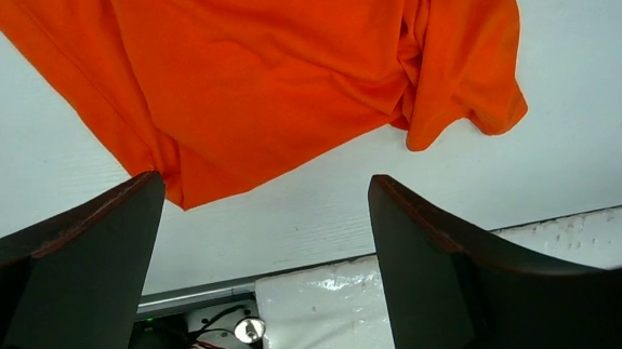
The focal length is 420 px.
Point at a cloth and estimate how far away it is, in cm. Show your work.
Position in the image: (262, 8)
Edges: (8, 38), (518, 38)
Size in pixels = 518 - 8 = 510 px
Real size: about 37.0 cm
Distance from the camera = focal length * real size / size in pixels = 420 * 37.0 / 510 = 30.5 cm
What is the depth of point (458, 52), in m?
0.29
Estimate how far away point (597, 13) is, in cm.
36.5
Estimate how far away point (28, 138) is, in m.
0.32
